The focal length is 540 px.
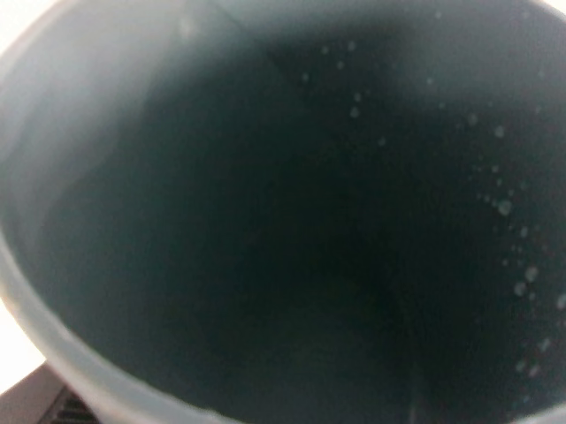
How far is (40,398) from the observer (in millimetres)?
79

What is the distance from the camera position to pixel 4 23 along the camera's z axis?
0.24m

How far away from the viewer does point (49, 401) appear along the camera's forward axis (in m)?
0.08

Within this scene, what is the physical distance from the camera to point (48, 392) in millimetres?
81

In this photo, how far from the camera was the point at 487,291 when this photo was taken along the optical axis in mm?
117
